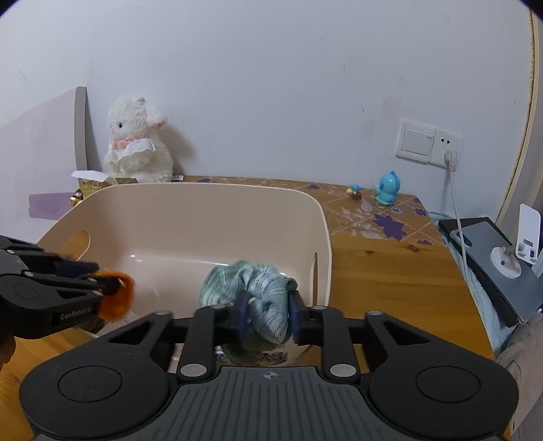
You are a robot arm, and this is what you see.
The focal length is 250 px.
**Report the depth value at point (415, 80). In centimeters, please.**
38.8

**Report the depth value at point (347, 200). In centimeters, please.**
49.8

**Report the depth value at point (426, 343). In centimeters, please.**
6.2

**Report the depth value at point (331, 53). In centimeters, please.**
39.1

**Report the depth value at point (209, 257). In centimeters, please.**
33.5

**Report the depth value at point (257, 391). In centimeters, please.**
5.0

